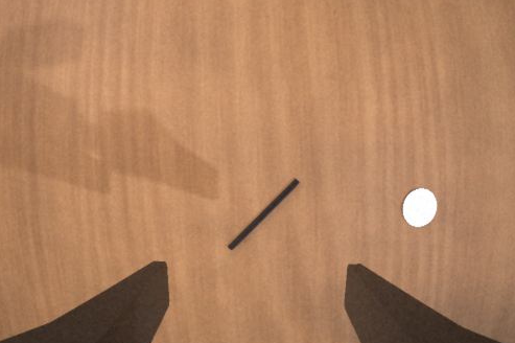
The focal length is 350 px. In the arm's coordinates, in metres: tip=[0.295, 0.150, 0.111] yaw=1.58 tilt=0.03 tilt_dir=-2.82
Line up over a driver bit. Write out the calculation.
Driver bit: at (263, 214)
Going straight down, the gripper lands at: (259, 224)
Gap right in the picture ≈ 0.003 m
Gap up in the picture ≈ 0.007 m
Picture right, in the arm's axes = (cos(yaw), sin(yaw)) = (cos(1.58), sin(1.58)) = (-0.009, 1.000)
Picture up, in the arm's axes = (-sin(yaw), cos(yaw)) = (-1.000, -0.009)
Move = gap right * picture right + gap up * picture up = 0.003 * (-0.009, 1.000) + 0.007 * (-1.000, -0.009) = (-0.007, 0.003) m
Goal = tip + move = (0.295, 0.150) + (-0.007, 0.003) = (0.288, 0.153) m
Length of the move = sqrt((-0.007)^2 + 0.003^2) = 0.008 m
Lined up before moving (within 0.02 m)? 0.008 < 0.02, so yes
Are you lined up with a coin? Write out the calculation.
Coin: at (419, 207)
Going straight down, the gripper lands at: (259, 224)
Gap right in the picture ≈ 0.106 m
Gap up in the picture ≈ 0.009 m
Picture right, in the arm's axes = (cos(yaw), sin(yaw)) = (cos(1.58), sin(1.58)) = (-0.009, 1.000)
Picture up, in the arm's axes = (-sin(yaw), cos(yaw)) = (-1.000, -0.009)
Move = gap right * picture right + gap up * picture up = 0.106 * (-0.009, 1.000) + 0.009 * (-1.000, -0.009) = (-0.010, 0.106) m
Goal = tip + move = (0.295, 0.150) + (-0.010, 0.106) = (0.285, 0.256) m
Length of the move = sqrt((-0.010)^2 + 0.106^2) = 0.106 m
Lined up (within 0.02 m)? 0.106 >= 0.02, so no
